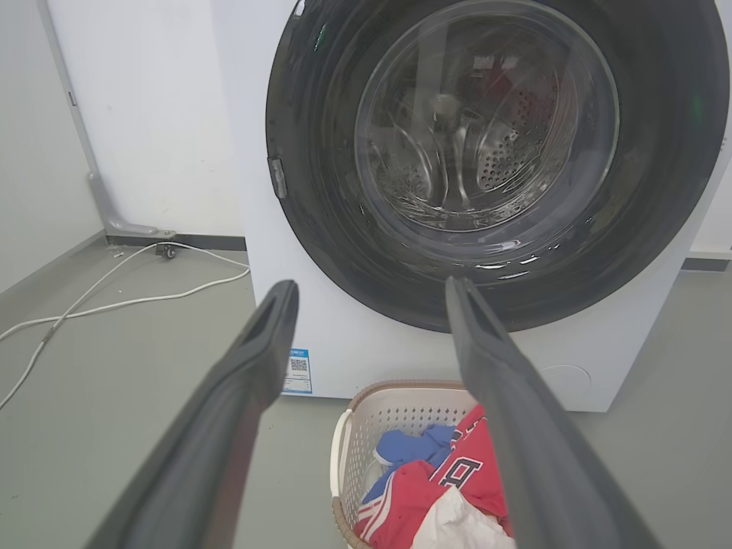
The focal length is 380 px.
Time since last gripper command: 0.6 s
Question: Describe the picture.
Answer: A gripper's two grey fingers point toward a white front-loading washing machine with a basket of red, blue and white clothes on the grey floor in front of it.

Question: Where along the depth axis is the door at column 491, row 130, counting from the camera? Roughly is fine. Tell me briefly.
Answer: In this image, the depth of the door at column 491, row 130 is roughly 46 cm.

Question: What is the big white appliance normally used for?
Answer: It is used for washing clothes.

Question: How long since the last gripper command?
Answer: 0.6 seconds

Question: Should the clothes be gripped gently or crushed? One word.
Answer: Gently

